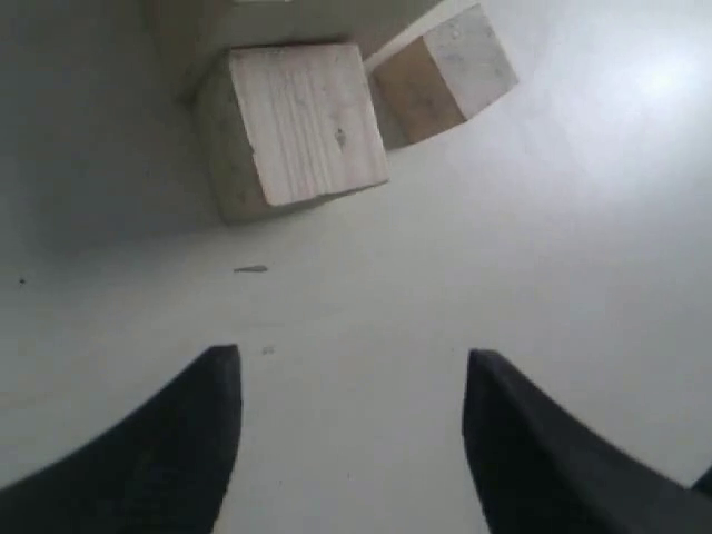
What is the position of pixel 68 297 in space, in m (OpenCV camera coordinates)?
(-0.096, 0.019, 0.187)

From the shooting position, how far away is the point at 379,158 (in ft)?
0.64

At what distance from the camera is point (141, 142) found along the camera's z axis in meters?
0.20

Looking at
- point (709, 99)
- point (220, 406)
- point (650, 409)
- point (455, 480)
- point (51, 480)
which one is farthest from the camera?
point (709, 99)

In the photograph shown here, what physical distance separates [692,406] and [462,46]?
279 millimetres

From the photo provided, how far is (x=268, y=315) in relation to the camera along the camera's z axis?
0.723 ft

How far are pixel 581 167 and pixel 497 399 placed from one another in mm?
256

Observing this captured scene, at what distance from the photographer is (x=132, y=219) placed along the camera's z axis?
0.653 ft

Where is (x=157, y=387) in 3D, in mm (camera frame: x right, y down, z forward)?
(-70, 53, 198)

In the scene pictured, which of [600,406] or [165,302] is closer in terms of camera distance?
[165,302]

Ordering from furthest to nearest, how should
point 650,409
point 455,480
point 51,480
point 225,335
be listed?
point 650,409, point 455,480, point 225,335, point 51,480

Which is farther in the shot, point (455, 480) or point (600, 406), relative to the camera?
point (600, 406)

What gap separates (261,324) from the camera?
0.22 m

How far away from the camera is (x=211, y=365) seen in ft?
0.34

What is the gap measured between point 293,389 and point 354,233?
7.2 centimetres

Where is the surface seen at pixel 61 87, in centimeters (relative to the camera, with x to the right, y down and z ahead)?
(-10.1, -5.3, 19.2)

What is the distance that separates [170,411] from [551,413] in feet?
0.20

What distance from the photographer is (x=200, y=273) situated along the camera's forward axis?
0.21m

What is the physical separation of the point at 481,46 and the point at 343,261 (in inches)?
4.32

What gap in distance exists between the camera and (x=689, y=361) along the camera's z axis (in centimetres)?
35.3

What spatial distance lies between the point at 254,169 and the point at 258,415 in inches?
3.92

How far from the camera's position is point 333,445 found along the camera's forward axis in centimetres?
22.9
